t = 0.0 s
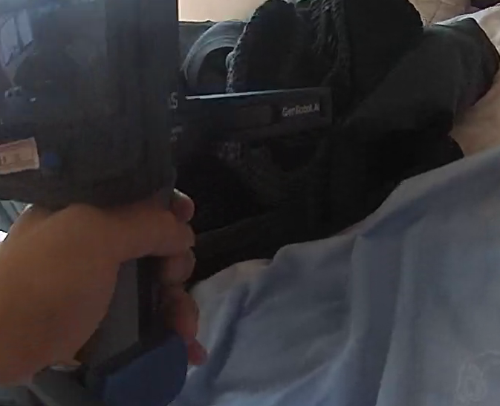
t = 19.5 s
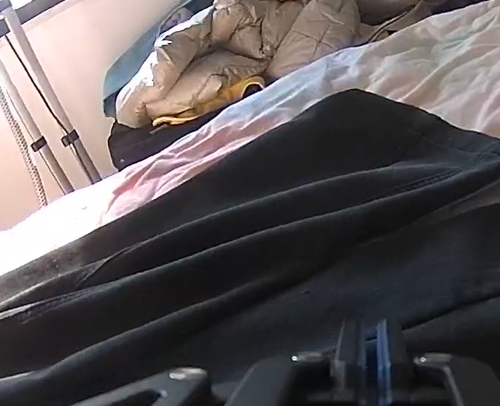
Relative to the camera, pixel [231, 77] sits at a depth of 122 cm.
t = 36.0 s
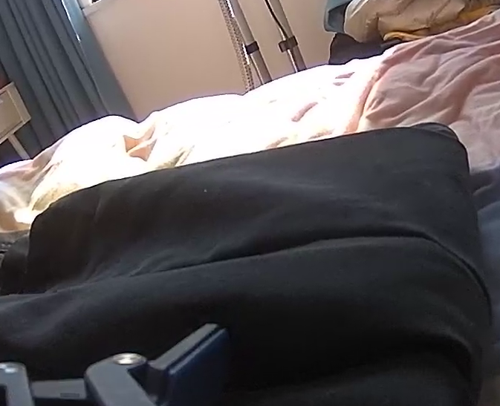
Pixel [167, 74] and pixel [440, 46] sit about 146 cm from each other.
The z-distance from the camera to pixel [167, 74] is 186 cm.
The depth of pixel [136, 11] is 178 cm.
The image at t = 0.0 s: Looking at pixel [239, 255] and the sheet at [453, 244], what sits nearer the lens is the sheet at [453, 244].
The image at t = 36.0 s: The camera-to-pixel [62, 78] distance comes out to 186 cm.
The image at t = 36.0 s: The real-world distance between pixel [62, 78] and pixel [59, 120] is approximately 16 cm.
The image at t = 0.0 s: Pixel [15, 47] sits 18 cm from the camera.
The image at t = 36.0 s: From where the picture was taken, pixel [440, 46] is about 52 cm away.
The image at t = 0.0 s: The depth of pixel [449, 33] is 42 cm.
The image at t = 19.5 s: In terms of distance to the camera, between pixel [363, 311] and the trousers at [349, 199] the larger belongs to the trousers at [349, 199].
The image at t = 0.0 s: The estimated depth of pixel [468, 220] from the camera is 29 cm.
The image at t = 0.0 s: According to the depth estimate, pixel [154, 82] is 19 cm from the camera.
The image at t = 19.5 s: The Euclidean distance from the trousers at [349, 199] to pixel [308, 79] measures 29 cm.
